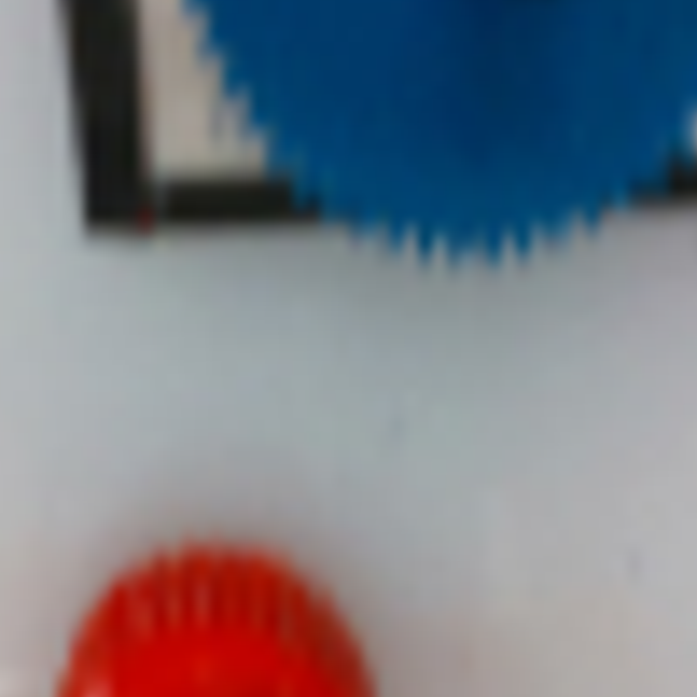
Camera-to-white table at (606, 564) range?
Answer: approximately 344 mm
Camera-to-pixel (118, 453) range?
Answer: approximately 337 mm
Camera-to-pixel (439, 676) range?
Answer: approximately 347 mm
Camera-to-pixel (202, 216) range?
Answer: approximately 312 mm
Camera-to-pixel (494, 494) range?
Answer: approximately 339 mm
